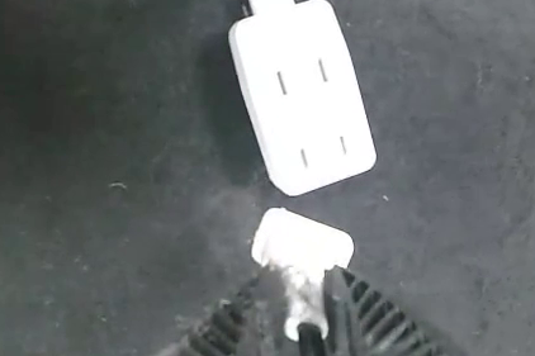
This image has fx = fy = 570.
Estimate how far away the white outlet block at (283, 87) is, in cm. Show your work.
Real size: about 3.0 cm
Opposite edges: (245, 100), (352, 66)
Size in pixels = sqrt((352 - 245)^2 + (100 - 66)^2) = 112 px
Distance from the camera = focal length * real size / size in pixels = 570 * 3.0 / 112 = 15.3 cm
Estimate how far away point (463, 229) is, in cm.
20.5
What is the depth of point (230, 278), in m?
0.18
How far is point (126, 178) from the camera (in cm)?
16.2
